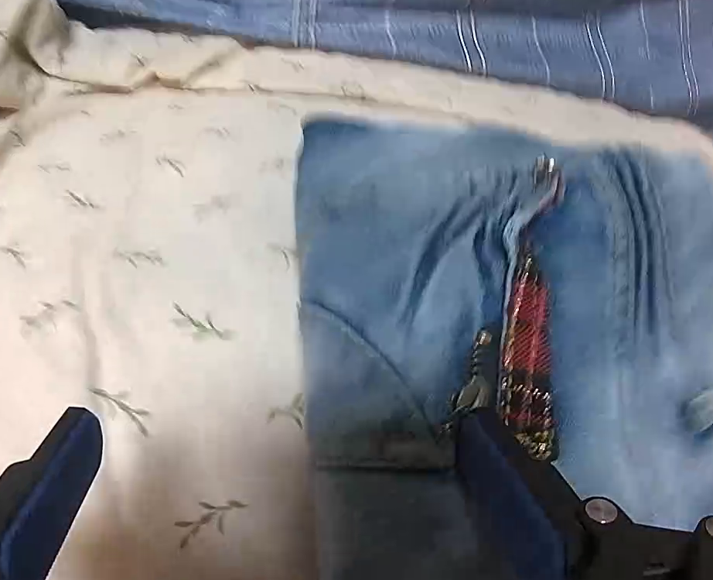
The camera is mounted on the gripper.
Point to the cream leaf-print bedsheet. (Use 'null' if it's out of view.) -> (48, 293)
What is the distance between the camera and the surface at (563, 538)? In mm, please. Roughly is fine. -> 69 millimetres.
